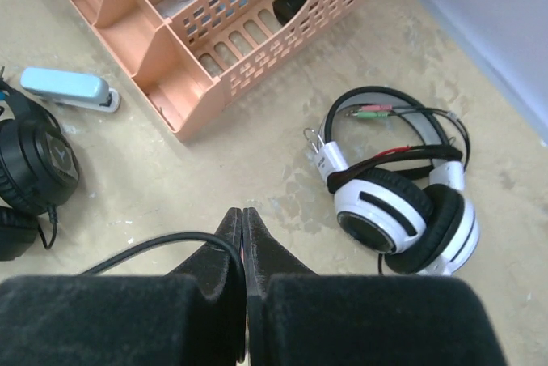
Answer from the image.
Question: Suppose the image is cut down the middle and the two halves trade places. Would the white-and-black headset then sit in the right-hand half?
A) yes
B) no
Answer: B

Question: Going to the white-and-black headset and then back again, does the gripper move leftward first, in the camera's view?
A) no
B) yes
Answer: A

